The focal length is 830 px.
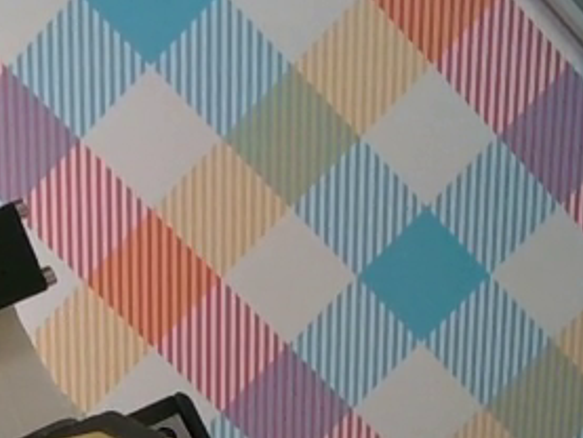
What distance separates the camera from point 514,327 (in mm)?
809

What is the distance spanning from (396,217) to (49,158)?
0.31 metres

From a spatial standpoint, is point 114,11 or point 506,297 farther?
point 506,297

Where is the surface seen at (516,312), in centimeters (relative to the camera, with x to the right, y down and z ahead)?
(20.4, 8.9, 80.9)

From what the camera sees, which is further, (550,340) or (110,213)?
(550,340)

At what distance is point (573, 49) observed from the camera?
80.7 centimetres

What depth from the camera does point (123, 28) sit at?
722 mm

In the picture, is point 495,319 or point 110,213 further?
point 495,319

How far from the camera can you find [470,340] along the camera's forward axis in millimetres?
800

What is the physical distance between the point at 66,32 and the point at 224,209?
0.20m

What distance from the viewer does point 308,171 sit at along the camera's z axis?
2.499 feet

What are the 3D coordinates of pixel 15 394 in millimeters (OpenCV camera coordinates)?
(-61, 38, 174)

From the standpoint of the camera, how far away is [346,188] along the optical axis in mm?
769

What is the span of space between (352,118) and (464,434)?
312 millimetres

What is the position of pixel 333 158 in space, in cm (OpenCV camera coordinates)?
(3.4, -5.1, 76.6)

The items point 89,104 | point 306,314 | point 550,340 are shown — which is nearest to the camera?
point 89,104

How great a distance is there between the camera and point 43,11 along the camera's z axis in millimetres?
706

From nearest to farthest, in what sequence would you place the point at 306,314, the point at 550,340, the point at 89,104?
1. the point at 89,104
2. the point at 306,314
3. the point at 550,340

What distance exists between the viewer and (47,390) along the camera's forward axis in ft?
0.59

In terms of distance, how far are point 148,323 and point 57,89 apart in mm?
219

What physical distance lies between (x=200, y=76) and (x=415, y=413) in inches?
14.39

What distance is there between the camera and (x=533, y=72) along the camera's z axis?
0.80 meters

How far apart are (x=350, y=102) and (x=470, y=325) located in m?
0.23
